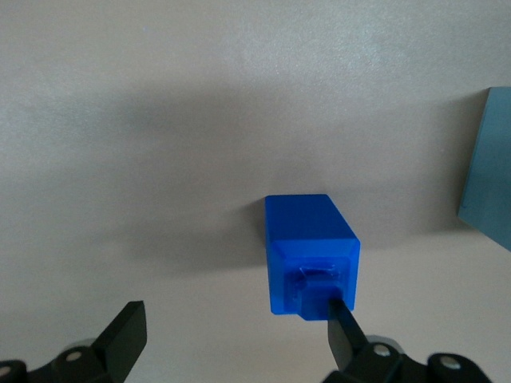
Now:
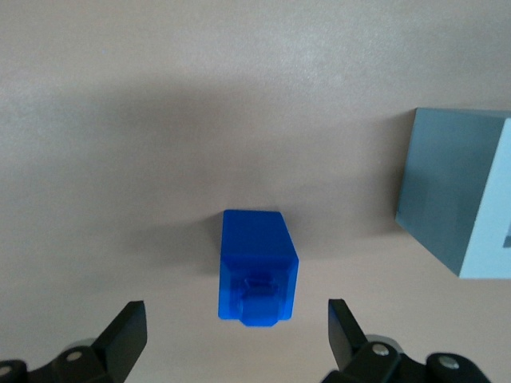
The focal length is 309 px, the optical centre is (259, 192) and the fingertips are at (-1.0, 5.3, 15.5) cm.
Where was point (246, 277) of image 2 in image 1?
[302, 265]
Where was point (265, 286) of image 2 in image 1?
[324, 274]
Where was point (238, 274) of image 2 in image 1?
[292, 263]
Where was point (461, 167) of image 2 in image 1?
out of view
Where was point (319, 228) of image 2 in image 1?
[372, 223]
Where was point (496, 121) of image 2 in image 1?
out of view
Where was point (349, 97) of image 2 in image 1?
[411, 76]
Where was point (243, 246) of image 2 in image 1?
[293, 232]
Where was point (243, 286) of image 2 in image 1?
[299, 276]
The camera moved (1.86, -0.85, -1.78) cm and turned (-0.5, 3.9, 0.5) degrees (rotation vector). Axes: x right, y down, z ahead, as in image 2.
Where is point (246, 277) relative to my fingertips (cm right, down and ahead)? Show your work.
Match in image 1: (302, 265)
Lens distortion: small
With the camera's turn undone = (302, 265) rotated by (0.5, -3.9, -0.5) degrees = (281, 261)
Disparity in x = 281 - 246 = 35 px
Pixels from centre = 281 - 259 = 22 px
Depth = (focal length * move right - pixels from centre * move ahead) / disparity = (309 * 1.86 - 22 * (-1.78)) / 35 = (574.74 - (-39.16)) / 35 = 613.9 / 35 = 17.5 cm
Right of the camera = (x - centre x) * depth / focal length = (246 - 259) * 17.5 / 309 = -0.7 cm
Down from the camera = (y - centre y) * depth / focal length = (277 - 192) * 17.5 / 309 = 4.8 cm
From the fingertips = (right, down, depth) - fingertips = (-0.7, 4.8, 17.5) - (-1.0, 5.3, 15.5) = (0.3, -0.5, 2.0) cm
If I closed now, would that point be between the fingertips? no
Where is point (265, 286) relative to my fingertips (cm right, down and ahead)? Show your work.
Match in image 1: (324, 274)
Lens distortion: small
With the camera's turn undone = (324, 274) rotated by (0.5, -3.9, -0.5) degrees = (303, 270)
Disparity in x = 303 - 265 = 38 px
Pixels from centre = 303 - 259 = 44 px
Depth = (focal length * move right - pixels from centre * move ahead) / disparity = (309 * 1.86 - 44 * (-1.78)) / 38 = (574.74 - (-78.32)) / 38 = 653.06 / 38 = 17.2 cm
Right of the camera = (x - centre x) * depth / focal length = (265 - 259) * 17.2 / 309 = 0.3 cm
Down from the camera = (y - centre y) * depth / focal length = (286 - 192) * 17.2 / 309 = 5.2 cm
From the fingertips = (right, down, depth) - fingertips = (0.3, 5.2, 17.2) - (-1.0, 5.3, 15.5) = (1.3, -0.1, 1.7) cm
If I closed now, would that point be between the fingertips? no
